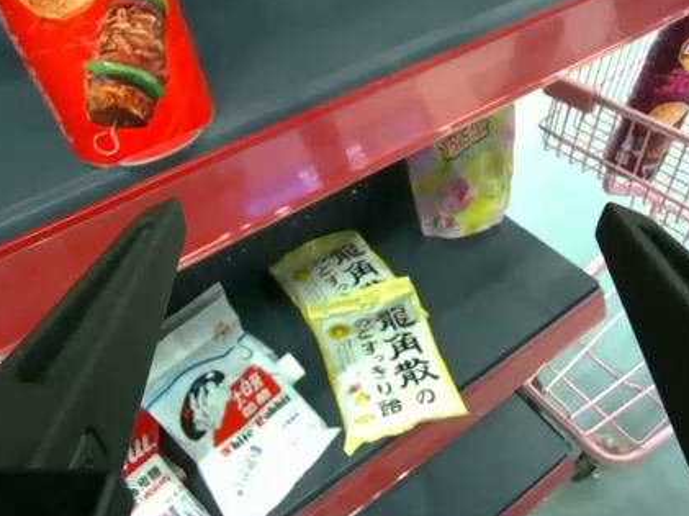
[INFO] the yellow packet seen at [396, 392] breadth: 12.1 centimeters
